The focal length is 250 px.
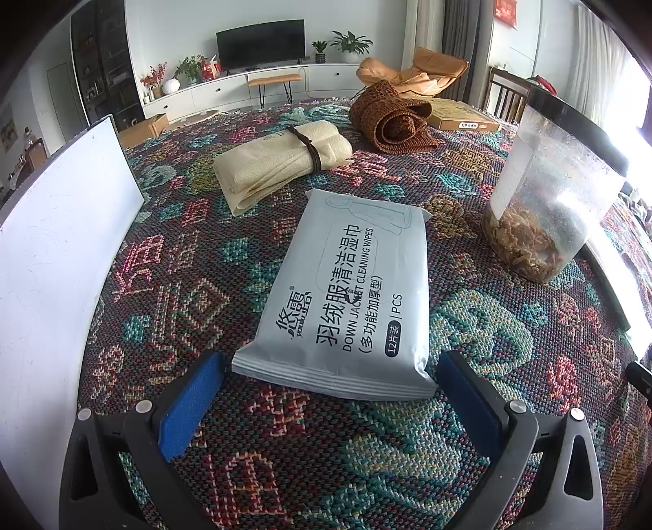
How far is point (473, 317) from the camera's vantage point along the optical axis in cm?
12.4

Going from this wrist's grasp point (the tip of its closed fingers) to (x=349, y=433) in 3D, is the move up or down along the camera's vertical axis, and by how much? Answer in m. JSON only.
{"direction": "down", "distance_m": 0.030}

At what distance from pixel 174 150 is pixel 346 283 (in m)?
0.33

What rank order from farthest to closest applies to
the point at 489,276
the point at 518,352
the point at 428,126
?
the point at 428,126
the point at 489,276
the point at 518,352

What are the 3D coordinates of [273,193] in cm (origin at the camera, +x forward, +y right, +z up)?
(18.8, -4.4, 6.9)

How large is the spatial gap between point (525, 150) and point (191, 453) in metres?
0.24

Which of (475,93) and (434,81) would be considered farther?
(475,93)

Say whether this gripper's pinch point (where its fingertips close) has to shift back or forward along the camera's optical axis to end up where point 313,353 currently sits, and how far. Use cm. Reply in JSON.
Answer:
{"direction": "back", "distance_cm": 3.5}

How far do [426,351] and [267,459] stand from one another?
0.08 metres

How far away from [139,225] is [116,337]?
110 millimetres

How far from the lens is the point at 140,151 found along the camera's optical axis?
0.29 m

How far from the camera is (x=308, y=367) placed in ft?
0.31

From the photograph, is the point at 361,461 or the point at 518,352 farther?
the point at 518,352

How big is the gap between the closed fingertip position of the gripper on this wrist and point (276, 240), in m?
0.07

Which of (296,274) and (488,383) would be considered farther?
(296,274)

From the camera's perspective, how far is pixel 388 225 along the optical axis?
0.428ft

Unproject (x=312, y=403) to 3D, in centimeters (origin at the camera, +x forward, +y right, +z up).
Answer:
(10.0, -0.7, -5.3)

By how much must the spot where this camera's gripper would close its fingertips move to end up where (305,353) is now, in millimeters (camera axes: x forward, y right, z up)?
(-35, -9, 6)

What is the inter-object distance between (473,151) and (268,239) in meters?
0.28

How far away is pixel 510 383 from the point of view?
100mm

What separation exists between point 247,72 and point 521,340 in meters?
2.74

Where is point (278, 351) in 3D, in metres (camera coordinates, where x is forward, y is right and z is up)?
(0.096, -0.020, -0.028)

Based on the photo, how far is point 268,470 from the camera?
0.08 m

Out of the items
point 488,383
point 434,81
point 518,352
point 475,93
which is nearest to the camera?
point 488,383

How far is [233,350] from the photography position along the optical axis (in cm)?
11.3

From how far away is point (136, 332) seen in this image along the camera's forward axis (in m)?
0.12

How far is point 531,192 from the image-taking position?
0.380 feet
